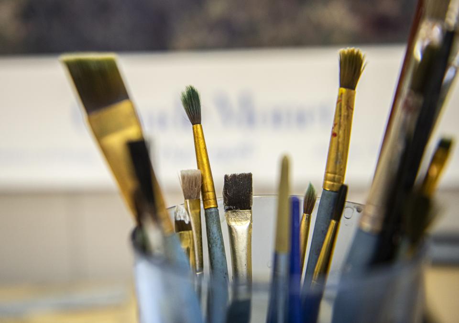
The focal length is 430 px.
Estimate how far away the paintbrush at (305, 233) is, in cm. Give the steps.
Opposite edges: (315, 189), (301, 265)
Actual span parallel to the image plane ≈ 2.9 cm
Apparent span = √((315 − 301)² + (265 − 189)²) = 77 px
Distance = focal length × actual span ÷ apparent span = 430 × 2.9 ÷ 77 = 16.2 cm
